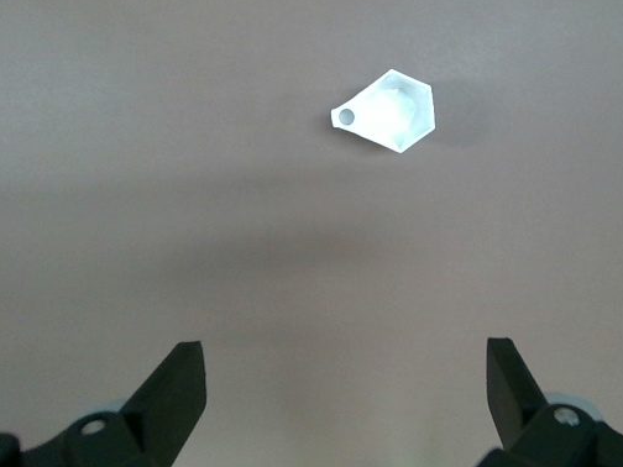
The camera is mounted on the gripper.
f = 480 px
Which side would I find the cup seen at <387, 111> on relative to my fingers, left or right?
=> right
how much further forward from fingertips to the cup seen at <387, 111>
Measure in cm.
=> 43.5
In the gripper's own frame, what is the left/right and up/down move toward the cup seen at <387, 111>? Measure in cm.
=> 2.7 to the right, 8.6 up
